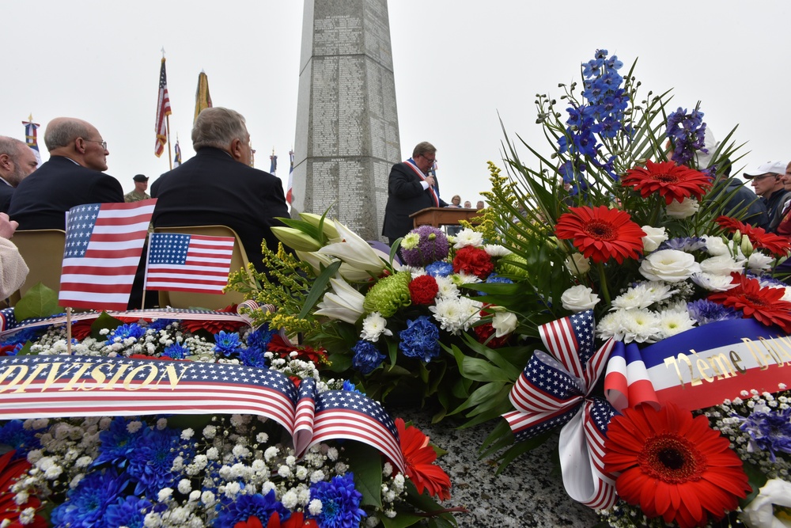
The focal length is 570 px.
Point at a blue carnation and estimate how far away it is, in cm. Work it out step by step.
Position in the image: (420, 339)
Edge pixels: (416, 319), (425, 362)
Apparent size = √((425 − 416)² + (362 − 319)²) = 44 px
Actual size ≈ 6.4 cm
Depth = focal length × actual size ÷ apparent size = 570 × 6.4 ÷ 44 = 82.9 cm
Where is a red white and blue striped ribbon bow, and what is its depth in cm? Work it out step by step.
Position in the image: (568, 405)
Edge pixels: (555, 321), (587, 505)
Apparent size = √((587 − 555)² + (505 − 321)²) = 187 px
Actual size ≈ 21.4 cm
Depth = focal length × actual size ÷ apparent size = 570 × 21.4 ÷ 187 = 65.2 cm
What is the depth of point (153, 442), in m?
0.538
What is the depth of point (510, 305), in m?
0.789
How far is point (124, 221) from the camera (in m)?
0.866
